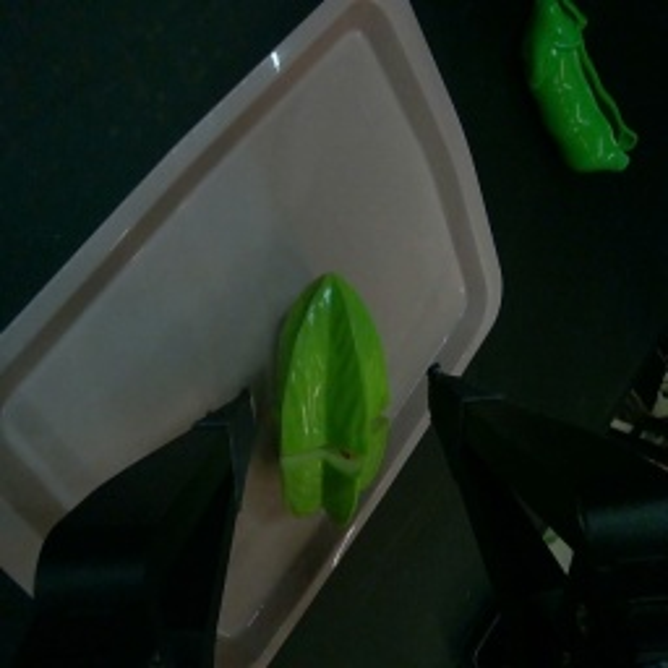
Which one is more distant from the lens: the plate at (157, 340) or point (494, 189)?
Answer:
That would be point (494, 189).
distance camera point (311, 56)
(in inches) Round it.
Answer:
It's about 6 inches away.
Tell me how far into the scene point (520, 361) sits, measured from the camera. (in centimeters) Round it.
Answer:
It's roughly 26 centimeters from the lens.
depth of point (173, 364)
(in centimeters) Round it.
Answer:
Depth: 15 centimeters.
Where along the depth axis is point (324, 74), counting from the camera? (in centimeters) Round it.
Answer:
Maybe 17 centimeters.
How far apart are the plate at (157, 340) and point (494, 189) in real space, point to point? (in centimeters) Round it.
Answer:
18 centimeters
